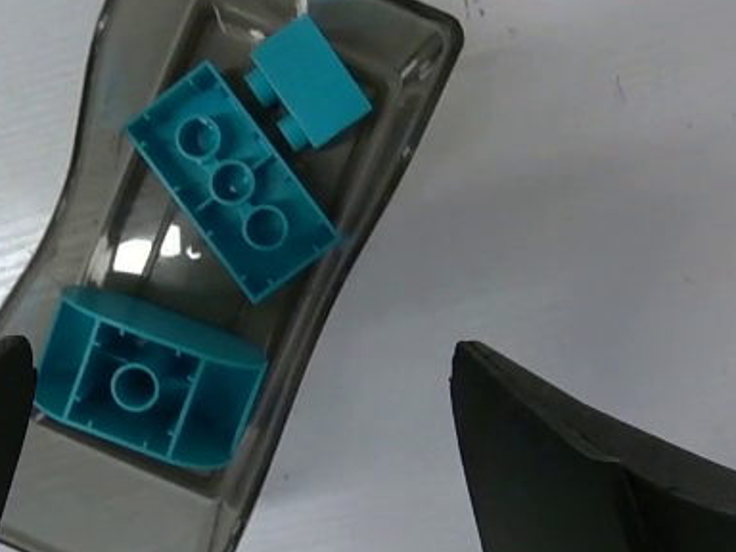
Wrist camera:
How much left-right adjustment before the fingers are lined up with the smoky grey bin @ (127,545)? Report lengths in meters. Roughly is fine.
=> 0.03 m left.
